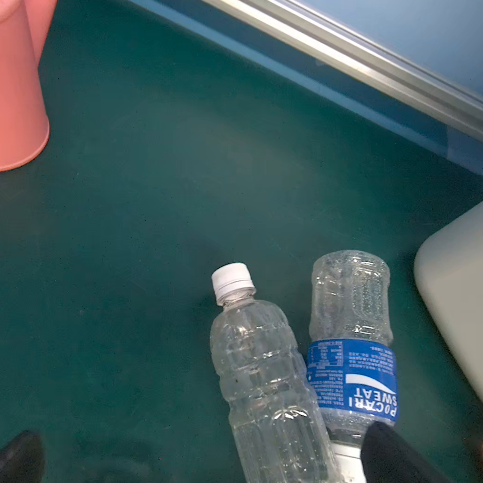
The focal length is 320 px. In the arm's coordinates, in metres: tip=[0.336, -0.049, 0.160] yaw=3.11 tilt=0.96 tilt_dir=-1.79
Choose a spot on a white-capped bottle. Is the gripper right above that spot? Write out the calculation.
White-capped bottle: pixel (295, 482)
Going straight down, the gripper lands at: (143, 425)
Gap right in the picture ≈ 0.083 m
Gap up in the picture ≈ -0.028 m
Picture right, in the arm's axes = (cos(yaw), sin(yaw)) = (cos(3.11), sin(3.11)) = (-1.000, 0.032)
Picture up, in the arm's axes = (-sin(yaw), cos(yaw)) = (-0.032, -1.000)
Move = gap right × picture right + gap up × picture up = 0.083 × (-1.000, 0.032) + (-0.028) × (-0.032, -1.000) = (-0.082, 0.031) m
Goal = tip + move = (0.336, -0.049) + (-0.082, 0.031) = (0.254, -0.018) m
Distance to move = √((-0.082)² + 0.031²) = 0.088 m
Lined up (within 0.02 m)? 0.088 ≥ 0.02, so no
